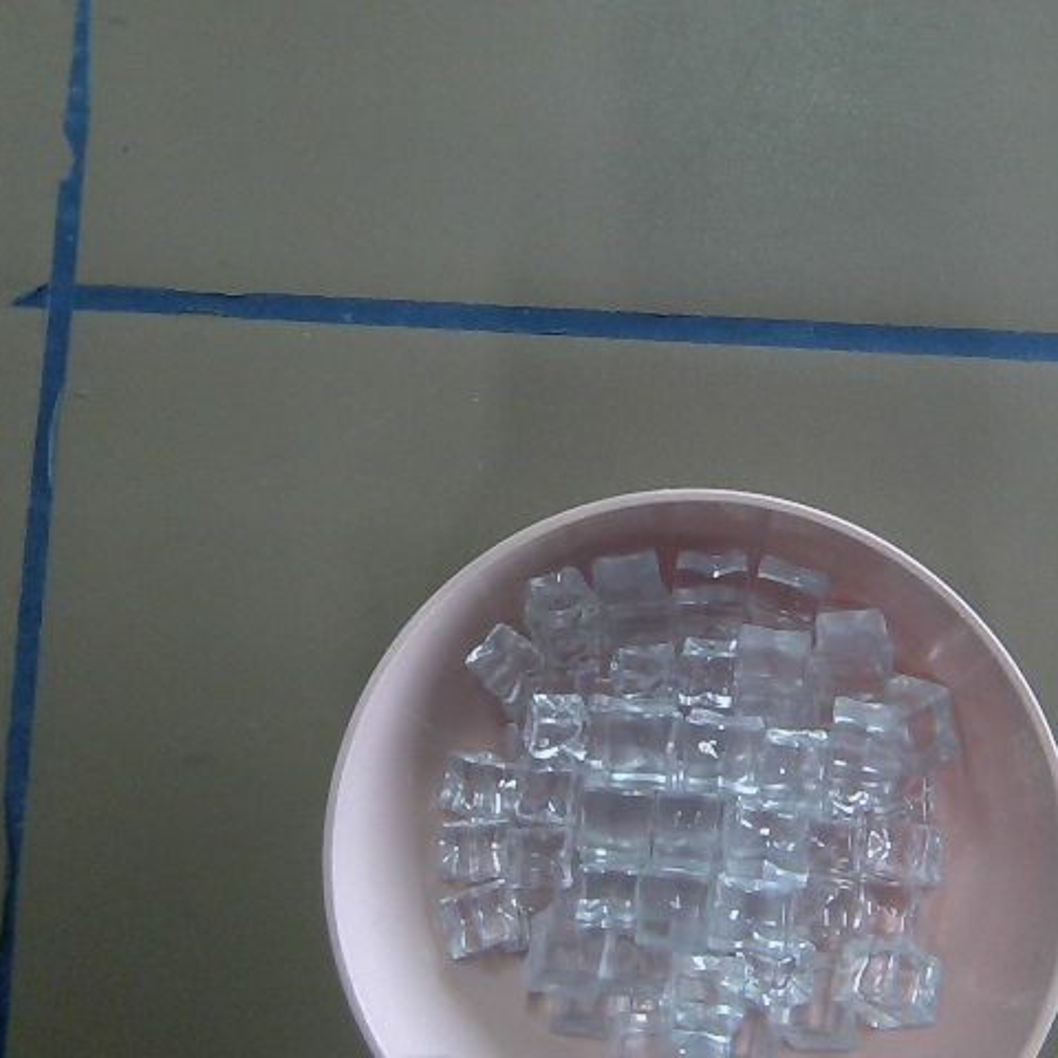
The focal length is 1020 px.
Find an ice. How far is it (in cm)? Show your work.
Position in the image: (479, 920)
Opposite edges: (443, 934), (519, 909)
Size in pixels = √((519 − 443)² + (934 − 909)²) = 80 px
True size ≈ 2.5 cm
Distance from the camera = focal length × true size ÷ size in pixels = 1020 × 2.5 ÷ 80 = 31.9 cm
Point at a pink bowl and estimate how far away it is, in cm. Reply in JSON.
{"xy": [1003, 915], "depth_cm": 29.9}
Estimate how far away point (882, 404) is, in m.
0.369
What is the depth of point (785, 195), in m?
0.374
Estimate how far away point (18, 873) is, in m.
0.389
